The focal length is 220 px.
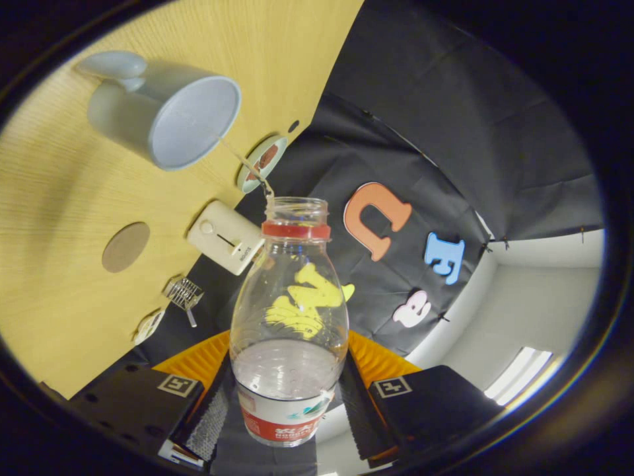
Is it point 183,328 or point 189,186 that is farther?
point 183,328

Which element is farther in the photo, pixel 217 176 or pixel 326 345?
pixel 217 176

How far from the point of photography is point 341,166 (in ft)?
2.721

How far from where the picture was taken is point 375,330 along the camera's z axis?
98.7 cm

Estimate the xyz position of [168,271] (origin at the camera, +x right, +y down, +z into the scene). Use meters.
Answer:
(-0.372, 0.095, 0.447)

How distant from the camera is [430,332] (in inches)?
44.21

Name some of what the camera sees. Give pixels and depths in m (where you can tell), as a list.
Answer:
- pale grey cup (167, 110)
- white box (226, 237): 0.404 m
- round brown coaster (125, 246): 0.199 m
- bottle (288, 317): 0.086 m
- table (57, 217)
- small round dish (261, 161)

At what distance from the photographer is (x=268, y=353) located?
0.081 meters

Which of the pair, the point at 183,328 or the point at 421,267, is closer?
the point at 183,328

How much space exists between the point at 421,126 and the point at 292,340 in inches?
41.53

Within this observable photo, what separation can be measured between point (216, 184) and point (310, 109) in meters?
0.414

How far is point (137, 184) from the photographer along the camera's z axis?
0.162m

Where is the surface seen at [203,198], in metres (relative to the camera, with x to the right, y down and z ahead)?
(-0.217, -0.092, 0.373)

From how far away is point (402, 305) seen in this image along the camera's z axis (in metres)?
1.008

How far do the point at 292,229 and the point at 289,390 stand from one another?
8.8cm

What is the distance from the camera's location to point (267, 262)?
9.5 cm

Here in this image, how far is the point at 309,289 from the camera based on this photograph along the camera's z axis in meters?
0.090

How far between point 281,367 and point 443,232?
1.189 m
